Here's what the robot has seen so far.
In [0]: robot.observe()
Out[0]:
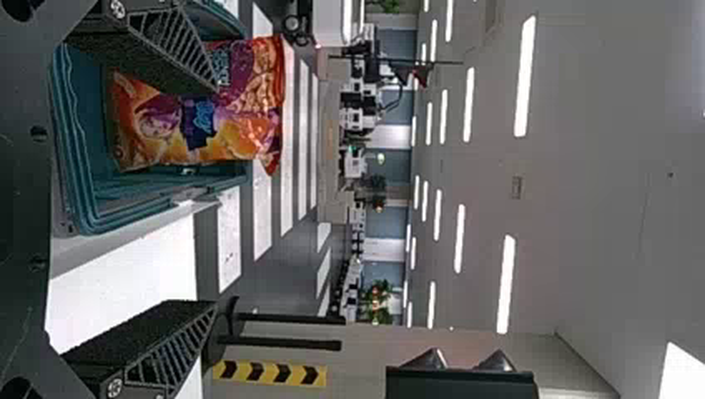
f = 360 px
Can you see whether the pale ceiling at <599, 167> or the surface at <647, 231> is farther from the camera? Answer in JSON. {"answer": "pale ceiling at <599, 167>"}
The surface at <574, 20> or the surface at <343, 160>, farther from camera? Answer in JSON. {"answer": "surface at <343, 160>"}
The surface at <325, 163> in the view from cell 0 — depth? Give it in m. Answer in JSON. {"answer_m": 7.07}
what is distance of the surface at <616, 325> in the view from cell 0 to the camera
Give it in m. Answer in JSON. {"answer_m": 2.37}
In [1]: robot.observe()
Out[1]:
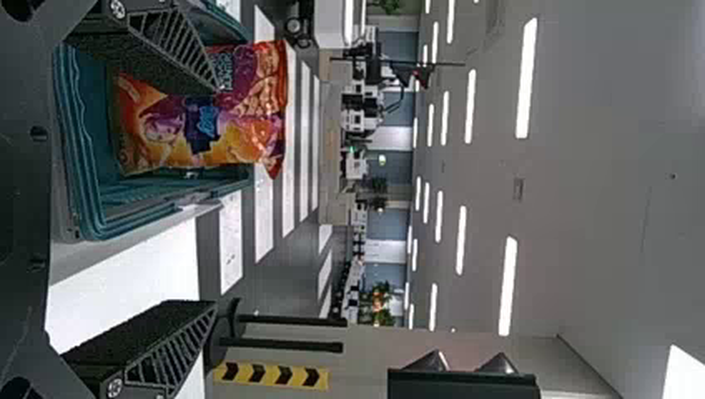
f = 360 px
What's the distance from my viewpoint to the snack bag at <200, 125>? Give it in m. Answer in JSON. {"answer_m": 0.42}
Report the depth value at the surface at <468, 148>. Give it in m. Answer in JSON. {"answer_m": 6.37}
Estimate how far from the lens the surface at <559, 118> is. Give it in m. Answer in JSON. {"answer_m": 3.25}
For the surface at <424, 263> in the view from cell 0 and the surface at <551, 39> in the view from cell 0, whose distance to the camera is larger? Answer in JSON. {"answer": "surface at <424, 263> in the view from cell 0"}
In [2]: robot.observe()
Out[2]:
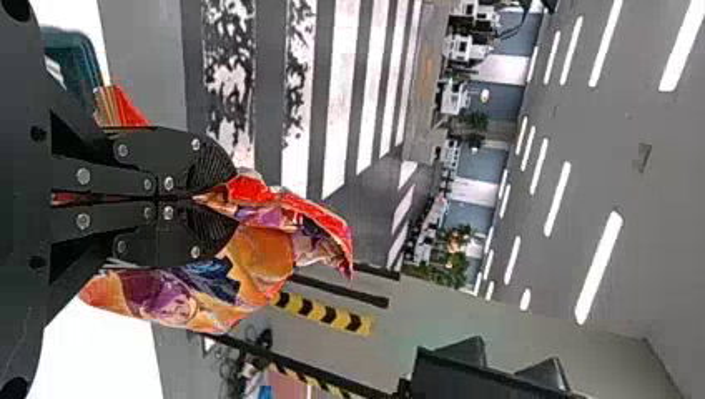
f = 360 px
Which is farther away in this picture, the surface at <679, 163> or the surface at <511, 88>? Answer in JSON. {"answer": "surface at <511, 88>"}
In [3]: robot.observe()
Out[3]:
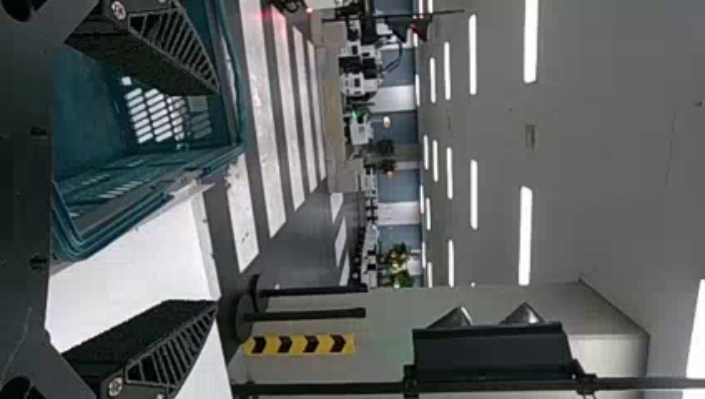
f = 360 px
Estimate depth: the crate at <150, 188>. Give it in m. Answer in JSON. {"answer_m": 0.29}
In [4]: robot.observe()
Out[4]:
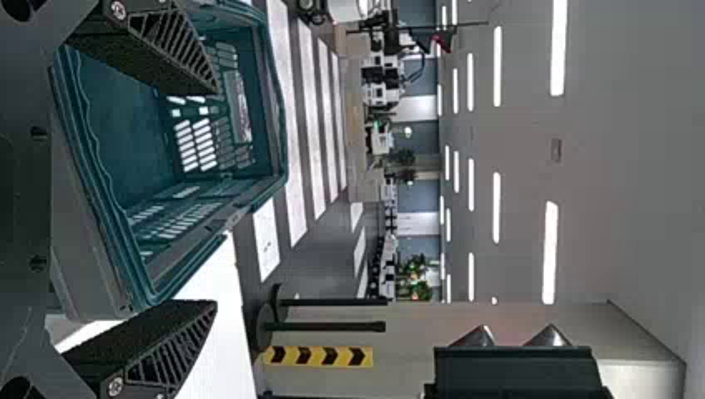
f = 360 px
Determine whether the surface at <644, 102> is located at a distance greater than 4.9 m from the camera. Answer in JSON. {"answer": false}
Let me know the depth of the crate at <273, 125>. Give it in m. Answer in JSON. {"answer_m": 0.45}
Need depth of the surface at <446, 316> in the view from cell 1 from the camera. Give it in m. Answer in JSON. {"answer_m": 7.40}
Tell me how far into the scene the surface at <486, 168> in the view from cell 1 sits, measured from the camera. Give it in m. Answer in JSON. {"answer_m": 5.33}
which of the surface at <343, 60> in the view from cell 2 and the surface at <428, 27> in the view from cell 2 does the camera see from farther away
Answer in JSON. {"answer": "surface at <428, 27> in the view from cell 2"}
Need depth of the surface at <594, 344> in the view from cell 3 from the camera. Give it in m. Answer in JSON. {"answer_m": 2.33}
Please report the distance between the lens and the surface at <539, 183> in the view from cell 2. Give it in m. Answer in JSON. {"answer_m": 7.41}
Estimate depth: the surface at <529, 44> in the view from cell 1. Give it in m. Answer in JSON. {"answer_m": 3.91}
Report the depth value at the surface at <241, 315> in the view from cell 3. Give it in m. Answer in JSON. {"answer_m": 2.49}
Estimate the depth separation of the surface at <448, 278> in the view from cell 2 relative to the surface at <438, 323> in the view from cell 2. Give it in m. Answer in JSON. {"answer_m": 7.23}
